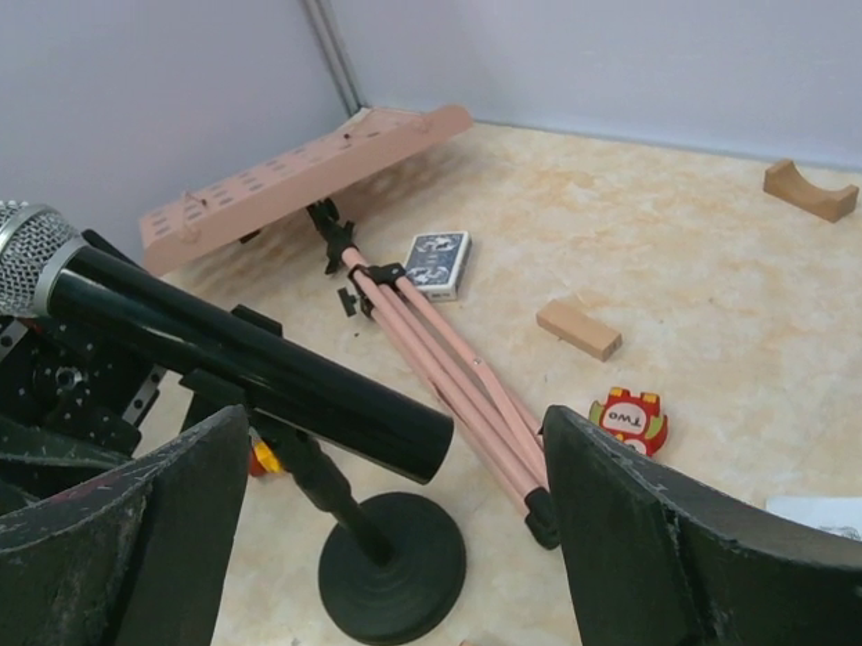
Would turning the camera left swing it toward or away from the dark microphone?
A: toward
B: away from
A
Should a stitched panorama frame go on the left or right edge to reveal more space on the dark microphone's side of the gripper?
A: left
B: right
A
